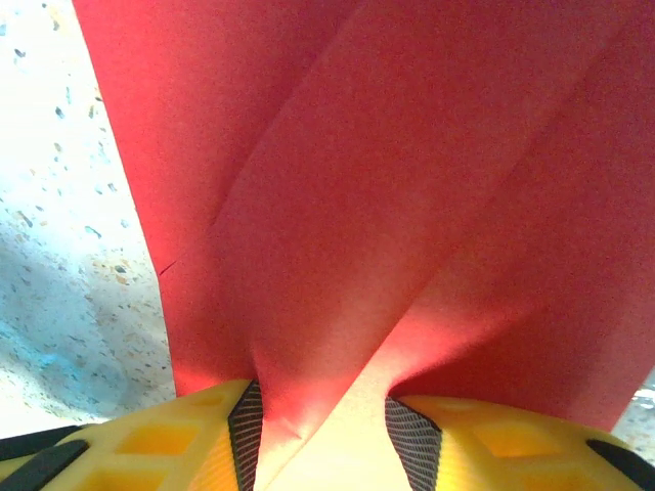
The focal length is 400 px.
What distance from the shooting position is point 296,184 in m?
0.066

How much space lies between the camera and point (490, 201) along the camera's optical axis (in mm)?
57

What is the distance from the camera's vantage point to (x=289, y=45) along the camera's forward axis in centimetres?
5.5

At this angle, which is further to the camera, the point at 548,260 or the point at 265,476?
the point at 265,476

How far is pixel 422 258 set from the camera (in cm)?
6.6

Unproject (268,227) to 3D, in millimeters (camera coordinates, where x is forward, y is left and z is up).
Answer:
(73, 11, 4)

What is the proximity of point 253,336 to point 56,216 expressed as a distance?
54mm

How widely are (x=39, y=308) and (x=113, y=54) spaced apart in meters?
0.092

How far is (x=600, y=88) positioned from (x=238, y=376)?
3.59 inches

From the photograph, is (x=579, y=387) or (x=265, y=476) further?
(x=265, y=476)

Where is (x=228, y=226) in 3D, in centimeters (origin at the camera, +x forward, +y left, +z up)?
(7.6, 1.9, 0.4)

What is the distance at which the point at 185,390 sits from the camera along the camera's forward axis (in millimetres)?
112

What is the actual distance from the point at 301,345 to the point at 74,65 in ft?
0.218

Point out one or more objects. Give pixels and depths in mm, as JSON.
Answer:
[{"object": "paper", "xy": [358, 184], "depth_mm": 63}]

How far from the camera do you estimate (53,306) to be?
0.117 m

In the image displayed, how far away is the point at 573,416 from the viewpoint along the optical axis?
7.4 centimetres

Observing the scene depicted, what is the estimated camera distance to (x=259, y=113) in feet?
0.202

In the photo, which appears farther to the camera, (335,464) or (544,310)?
(335,464)
